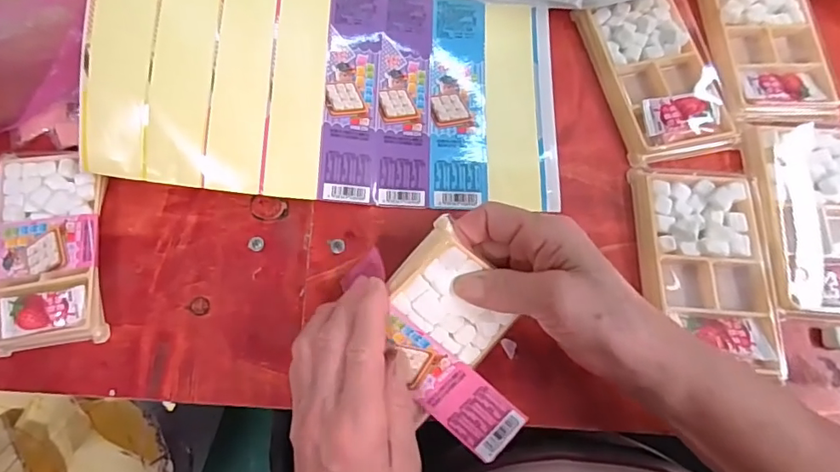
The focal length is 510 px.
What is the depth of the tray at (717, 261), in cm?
33.4
